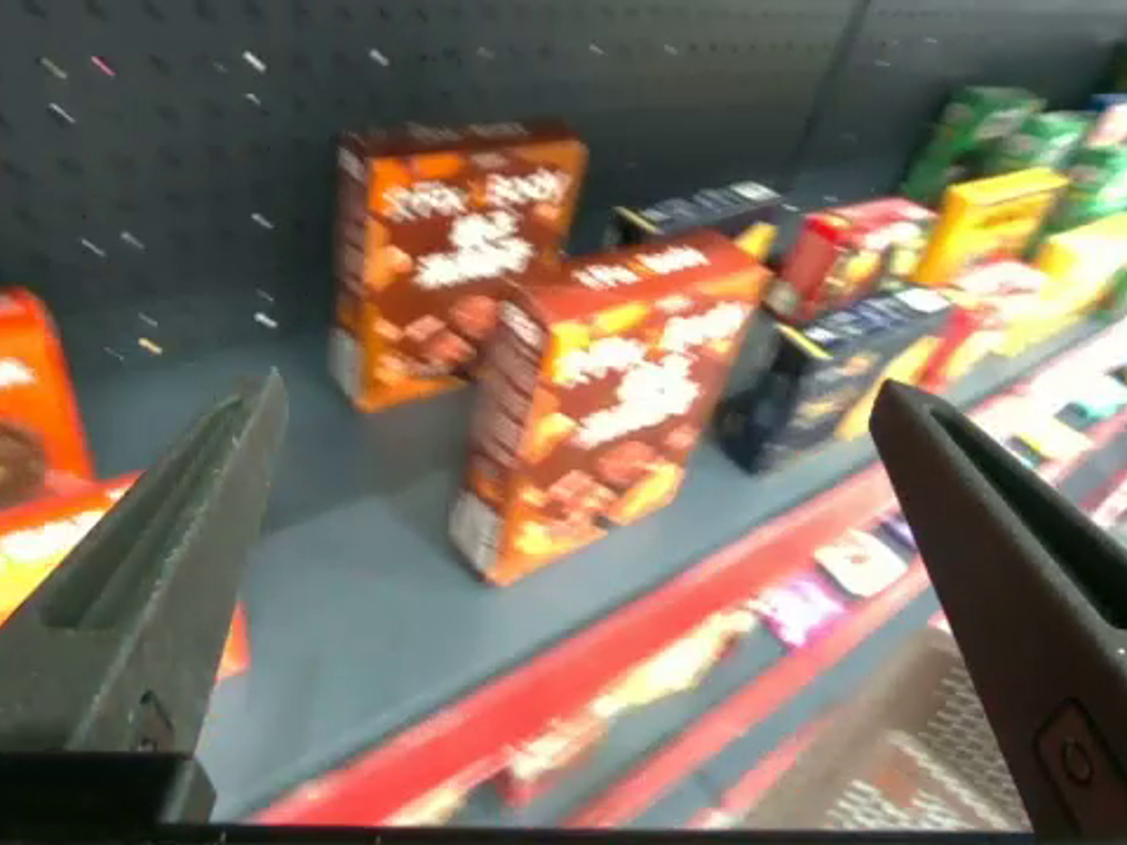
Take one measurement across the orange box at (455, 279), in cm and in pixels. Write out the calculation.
Physical size ≈ 17.1 cm
Endpoints: (451, 385), (463, 127)
Size in the image = √((463 - 451)² + (385 - 127)²) = 258 px
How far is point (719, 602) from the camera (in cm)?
50.0
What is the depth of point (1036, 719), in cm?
8.3
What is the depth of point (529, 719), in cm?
41.3
